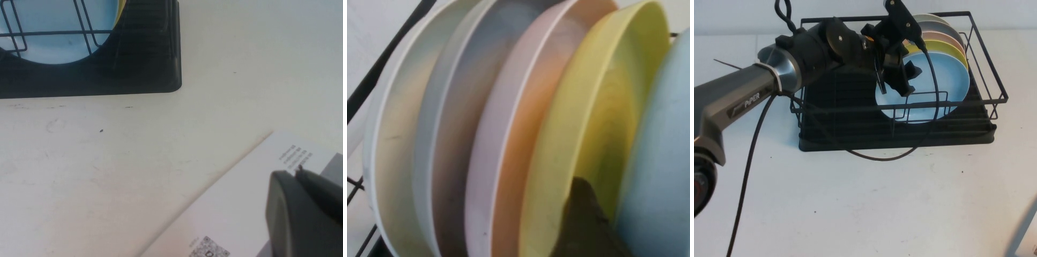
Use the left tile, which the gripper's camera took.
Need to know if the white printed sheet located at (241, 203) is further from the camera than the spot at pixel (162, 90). Nope.
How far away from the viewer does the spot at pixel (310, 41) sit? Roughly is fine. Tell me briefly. 0.46 meters from the camera.
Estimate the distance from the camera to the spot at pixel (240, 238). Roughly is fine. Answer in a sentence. It's 0.24 meters away.
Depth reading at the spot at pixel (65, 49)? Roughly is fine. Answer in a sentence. It's roughly 0.41 meters from the lens.
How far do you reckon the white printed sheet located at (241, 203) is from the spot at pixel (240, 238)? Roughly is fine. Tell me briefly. ~0.03 meters
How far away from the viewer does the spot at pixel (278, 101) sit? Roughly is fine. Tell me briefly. About 0.38 meters from the camera.
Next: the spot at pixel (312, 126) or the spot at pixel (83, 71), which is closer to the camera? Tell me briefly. The spot at pixel (312, 126), by the look of it.
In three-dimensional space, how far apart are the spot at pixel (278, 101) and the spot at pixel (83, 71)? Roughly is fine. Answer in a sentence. The distance is about 0.24 meters.
